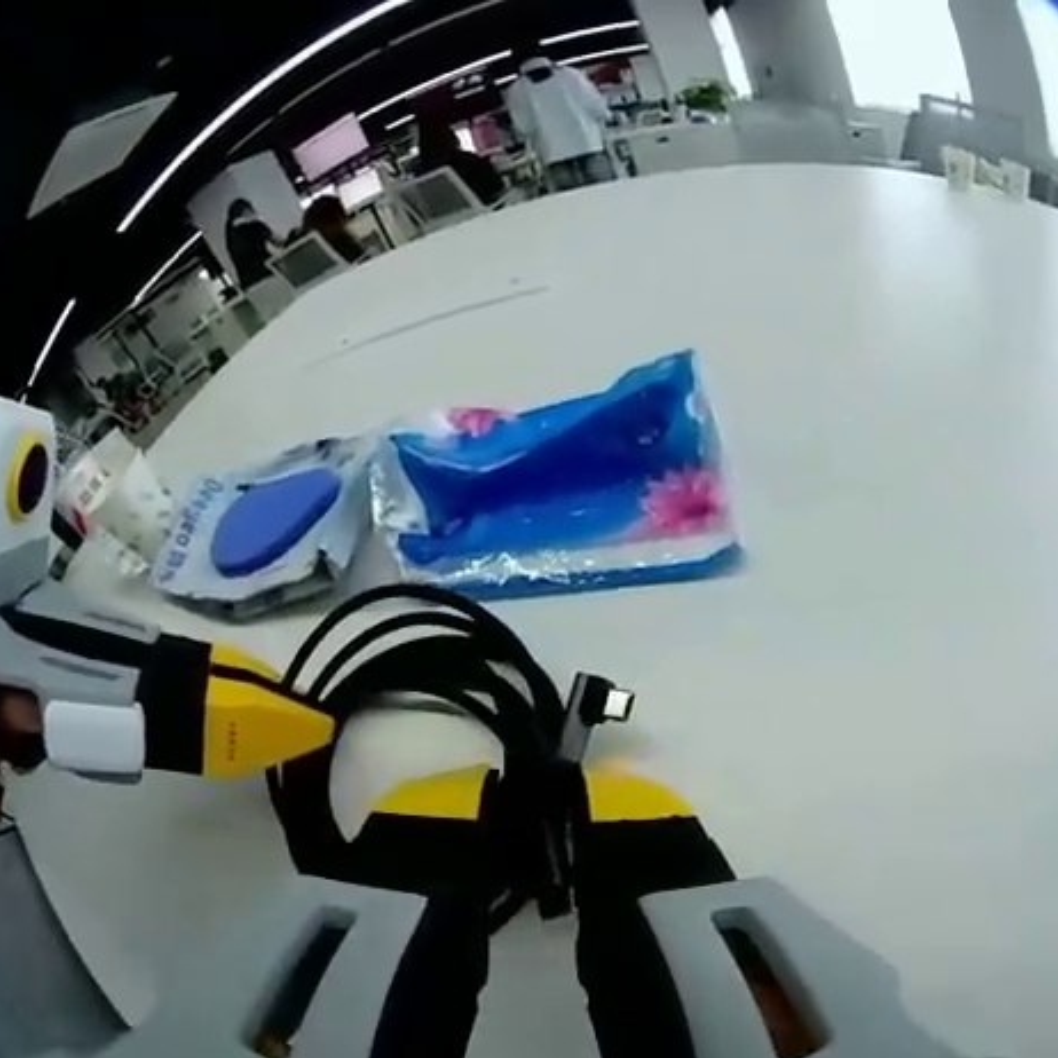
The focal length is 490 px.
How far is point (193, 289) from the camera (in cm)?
375.7
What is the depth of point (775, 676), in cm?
12.1
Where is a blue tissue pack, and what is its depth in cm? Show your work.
Location: (596, 491)
Opposite edges: (390, 541), (719, 457)
Size in pixels = √((719 − 390)² + (541 − 457)²) = 340 px
Actual size ≈ 13.0 cm
Depth = focal length × actual size / size in pixels = 490 × 13.0 / 340 = 18.7 cm
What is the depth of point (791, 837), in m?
0.093
